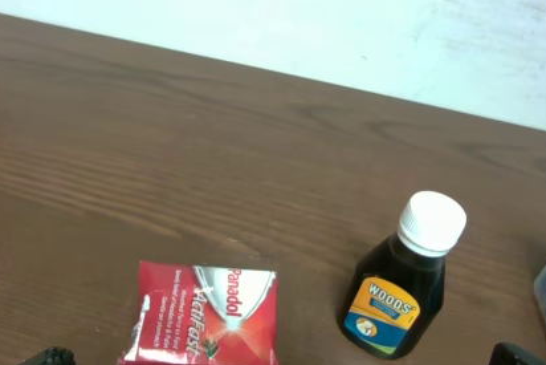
What gripper opening do I need for the small dark brown bottle @ column 394, row 301?
=> 47 mm
Is the white cap @ column 432, row 222's width under 50 mm? True or false?
=> true
Estimate depth: the red box @ column 203, row 340.
=> 233 mm
